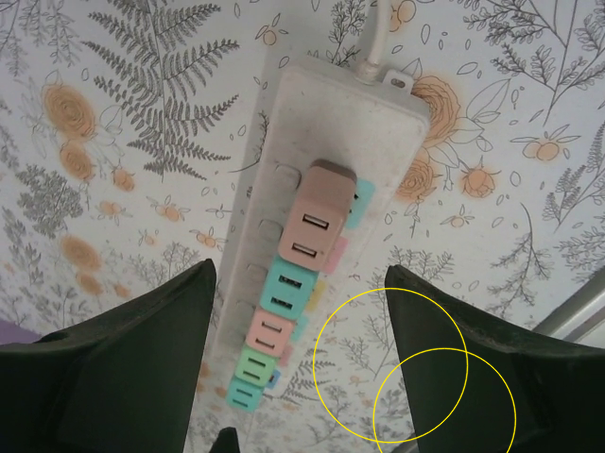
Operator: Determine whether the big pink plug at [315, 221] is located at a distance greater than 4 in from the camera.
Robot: Yep.
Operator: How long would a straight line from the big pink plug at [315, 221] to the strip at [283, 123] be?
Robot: Straight-line distance, the big pink plug at [315, 221] to the strip at [283, 123]: 2.3 in.
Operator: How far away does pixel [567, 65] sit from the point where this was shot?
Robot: Judging by eye, pixel [567, 65] is 7.0 in from the camera.
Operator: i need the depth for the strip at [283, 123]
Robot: The depth at the strip at [283, 123] is 7.7 in.
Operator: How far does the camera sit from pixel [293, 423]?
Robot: Relative to the camera, pixel [293, 423] sits at a depth of 17.6 in.
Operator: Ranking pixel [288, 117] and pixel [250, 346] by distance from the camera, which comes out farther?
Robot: In terms of distance to the camera, between pixel [288, 117] and pixel [250, 346] the larger belongs to pixel [250, 346].
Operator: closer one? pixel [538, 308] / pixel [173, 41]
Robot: Between pixel [538, 308] and pixel [173, 41], the one more in the foreground is pixel [173, 41].
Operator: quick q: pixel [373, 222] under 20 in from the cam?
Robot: Yep.
